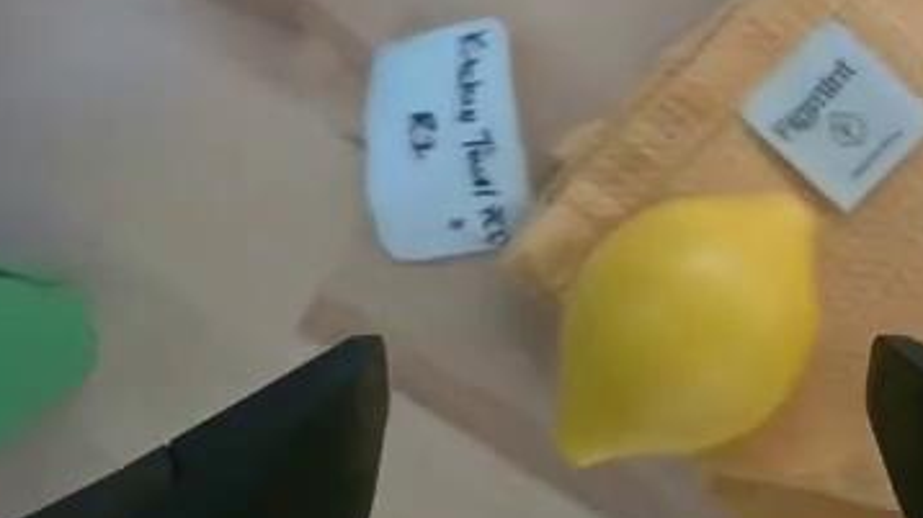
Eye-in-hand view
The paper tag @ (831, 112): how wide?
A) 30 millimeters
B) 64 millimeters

A)

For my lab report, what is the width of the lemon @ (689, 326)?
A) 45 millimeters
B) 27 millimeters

A)

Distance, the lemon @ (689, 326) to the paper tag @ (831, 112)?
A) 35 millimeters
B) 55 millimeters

B)

